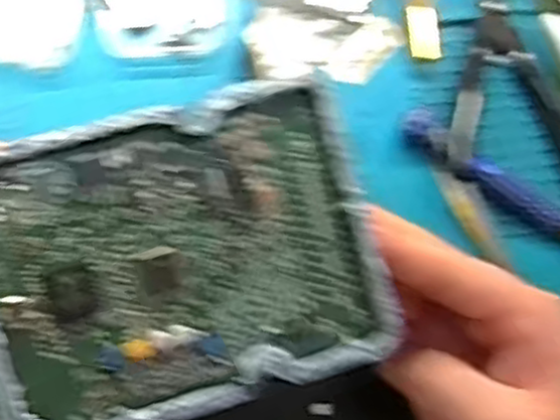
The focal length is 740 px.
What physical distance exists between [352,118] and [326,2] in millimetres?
63

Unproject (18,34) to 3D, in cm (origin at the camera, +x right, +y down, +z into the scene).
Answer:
(-12.9, -8.8, 35.0)

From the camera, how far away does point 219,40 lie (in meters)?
0.383

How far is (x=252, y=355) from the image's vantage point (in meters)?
0.257

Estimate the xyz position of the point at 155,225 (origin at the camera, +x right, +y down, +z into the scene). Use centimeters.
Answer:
(-4.3, 0.5, 24.9)

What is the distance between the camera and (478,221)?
394 mm

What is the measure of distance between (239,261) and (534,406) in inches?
4.56

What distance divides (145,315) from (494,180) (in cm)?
20.9

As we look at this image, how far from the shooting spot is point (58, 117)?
1.117ft

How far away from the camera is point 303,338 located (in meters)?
0.267

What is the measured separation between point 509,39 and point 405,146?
7.8cm

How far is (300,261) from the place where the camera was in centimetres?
27.0

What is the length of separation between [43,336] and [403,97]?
9.58 inches

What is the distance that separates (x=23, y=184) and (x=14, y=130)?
0.113 m

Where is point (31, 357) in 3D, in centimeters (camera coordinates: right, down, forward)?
(-7.9, 4.8, 22.7)

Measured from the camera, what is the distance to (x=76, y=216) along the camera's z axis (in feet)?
0.776

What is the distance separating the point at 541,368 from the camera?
0.997 ft

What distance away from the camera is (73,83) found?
13.81 inches
